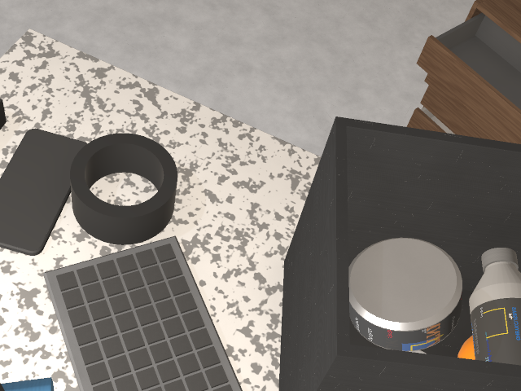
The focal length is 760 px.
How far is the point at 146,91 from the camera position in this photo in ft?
2.852

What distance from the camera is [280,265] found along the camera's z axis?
2.501 ft

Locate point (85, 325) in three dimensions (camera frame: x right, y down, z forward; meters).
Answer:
(-0.155, 0.115, 0.674)

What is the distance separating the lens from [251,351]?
70.3 cm

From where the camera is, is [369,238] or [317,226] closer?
[317,226]

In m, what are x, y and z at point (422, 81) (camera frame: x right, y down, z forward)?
(0.478, -0.336, 2.232)

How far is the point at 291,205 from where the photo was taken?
0.808m

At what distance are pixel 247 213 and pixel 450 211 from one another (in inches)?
8.67

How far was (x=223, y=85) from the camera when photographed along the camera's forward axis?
2.093 m

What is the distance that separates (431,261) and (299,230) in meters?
0.158

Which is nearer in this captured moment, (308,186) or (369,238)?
(369,238)

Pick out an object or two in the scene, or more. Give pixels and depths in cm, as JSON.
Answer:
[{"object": "can", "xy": [404, 294], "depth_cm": 54.6}]

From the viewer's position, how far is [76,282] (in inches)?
27.44

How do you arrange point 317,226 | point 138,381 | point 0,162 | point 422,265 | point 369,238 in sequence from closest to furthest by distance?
point 422,265 < point 317,226 < point 138,381 < point 369,238 < point 0,162

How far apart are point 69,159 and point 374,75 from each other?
5.095 ft

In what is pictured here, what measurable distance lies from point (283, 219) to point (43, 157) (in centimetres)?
25.7

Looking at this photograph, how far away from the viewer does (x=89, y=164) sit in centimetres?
74.7

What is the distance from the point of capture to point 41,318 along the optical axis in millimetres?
689
